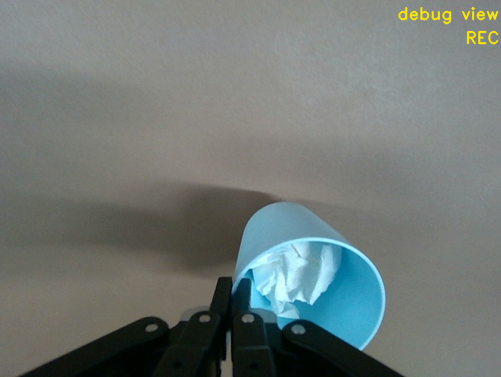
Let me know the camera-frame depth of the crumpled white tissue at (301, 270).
Close to 19.3 cm.
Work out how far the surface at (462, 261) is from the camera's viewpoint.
The depth is 27.3 cm.
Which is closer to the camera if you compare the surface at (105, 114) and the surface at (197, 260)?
That would be the surface at (105, 114).
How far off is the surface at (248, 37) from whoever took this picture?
Close to 18.9 cm.
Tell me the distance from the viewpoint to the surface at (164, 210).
That's 21.7 cm.
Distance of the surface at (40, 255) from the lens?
21.5 cm.
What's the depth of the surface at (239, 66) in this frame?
Approximately 19.3 cm.
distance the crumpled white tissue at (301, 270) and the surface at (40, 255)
About 18.4 cm, straight-line.
